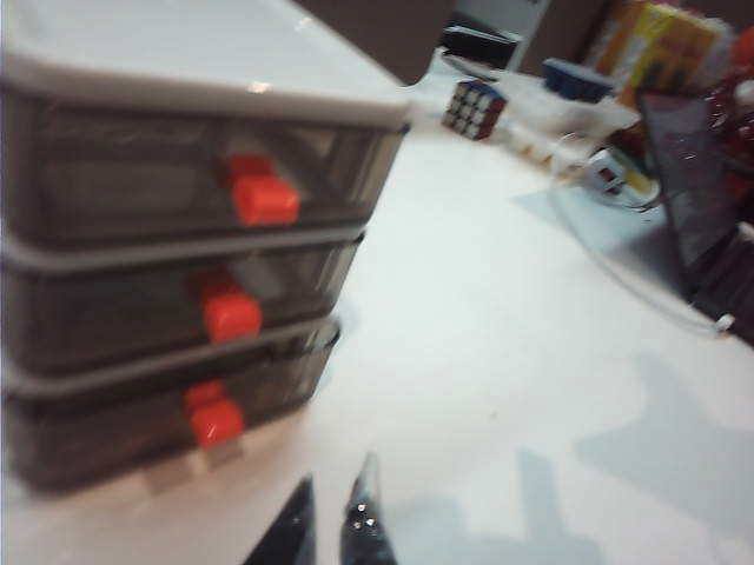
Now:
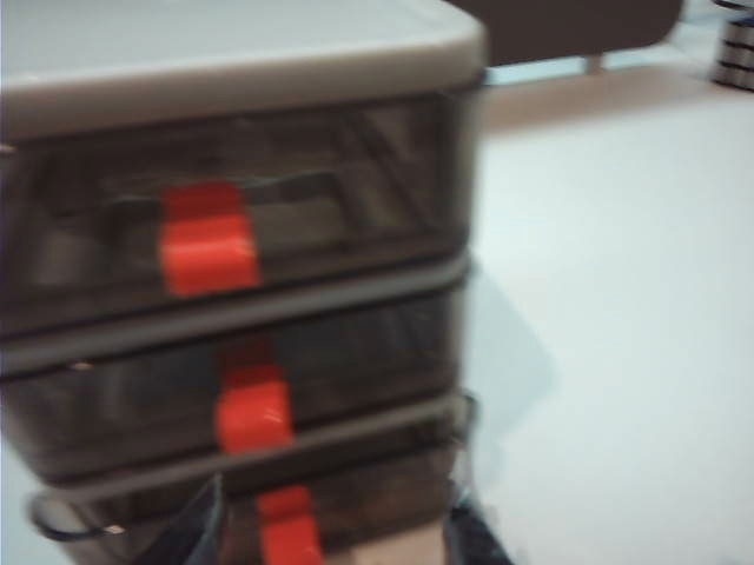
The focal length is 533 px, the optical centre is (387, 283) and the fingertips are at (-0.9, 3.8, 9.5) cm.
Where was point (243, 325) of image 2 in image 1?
[231, 253]
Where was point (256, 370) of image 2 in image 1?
[228, 287]
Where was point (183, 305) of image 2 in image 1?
[193, 235]
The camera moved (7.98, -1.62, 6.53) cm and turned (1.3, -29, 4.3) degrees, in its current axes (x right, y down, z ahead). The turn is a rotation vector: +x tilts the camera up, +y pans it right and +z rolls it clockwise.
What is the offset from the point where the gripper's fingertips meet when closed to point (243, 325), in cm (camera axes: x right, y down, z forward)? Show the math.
Match in image 1: (231, 253)
Lens distortion: small
Without the rotation = (231, 253) rotated by (-1.3, 29, -4.3) degrees = (505, 267)
Parallax in x = 505 - 243 = 262 px
Pixels from centre = 505 - 387 = 118 px
Depth = (focal length × move right - pixels from centre × move ahead) / parallax = (533 × 7.98 - 118 × 6.53) / 262 = (4253.34 - 770.54) / 262 = 3482.8 / 262 = 13.3 cm
Right of the camera = (x - centre x) × depth / focal length = (243 - 387) × 13.3 / 533 = -3.6 cm
Down from the camera = (y - centre y) × depth / focal length = (325 - 283) × 13.3 / 533 = 1.0 cm
Offset = (right, down, depth) - fingertips = (-3.6, 1.0, 13.3) - (-0.9, 3.8, 9.5) = (-2.7, -2.8, 3.8) cm
Is that point where the fingertips would close? no
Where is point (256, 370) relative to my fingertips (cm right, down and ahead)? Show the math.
Match in image 1: (228, 287)
Lens distortion: small
Without the rotation = (228, 287) rotated by (-1.3, 29, -4.3) degrees = (505, 301)
Parallax in x = 505 - 256 = 249 px
Pixels from centre = 505 - 387 = 118 px
Depth = (focal length × move right - pixels from centre × move ahead) / parallax = (533 × 7.98 - 118 × 6.53) / 249 = (4253.34 - 770.54) / 249 = 3482.8 / 249 = 14.0 cm
Right of the camera = (x - centre x) × depth / focal length = (256 - 387) × 14.0 / 533 = -3.4 cm
Down from the camera = (y - centre y) × depth / focal length = (370 - 283) × 14.0 / 533 = 2.3 cm
Offset = (right, down, depth) - fingertips = (-3.4, 2.3, 14.0) - (-0.9, 3.8, 9.5) = (-2.5, -1.5, 4.5) cm
Is that point where the fingertips would close? no
